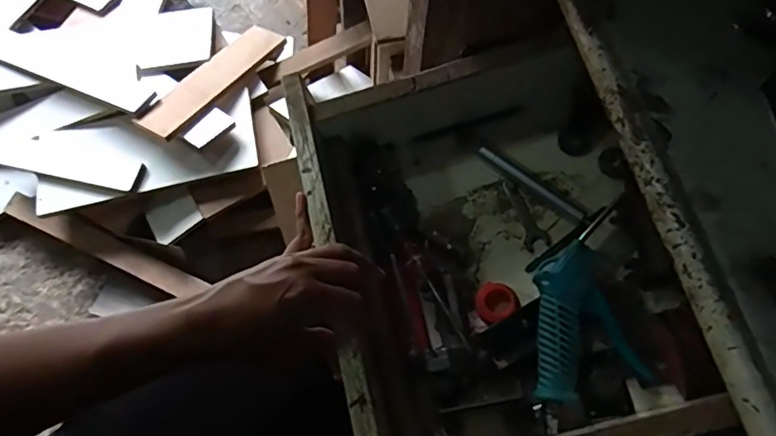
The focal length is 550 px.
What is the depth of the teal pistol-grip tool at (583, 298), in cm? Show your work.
Edges: (610, 206), (653, 382)
Real span parallel to the image plane ≈ 15.8 cm
Span in pixels = sqrt((653 - 610)^2 + (382 - 206)^2) = 181 px
Distance from the camera = focal length * real span / span in pixels = 550 * 15.8 / 181 = 48.0 cm
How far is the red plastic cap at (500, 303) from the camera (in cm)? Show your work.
Edges: (477, 314), (514, 291)
Real span parallel to the image plane ≈ 4.0 cm
Span in pixels = sqrt((514 - 477)^2 + (314 - 291)^2) = 44 px
Distance from the camera = focal length * real span / span in pixels = 550 * 4.0 / 44 = 50.0 cm
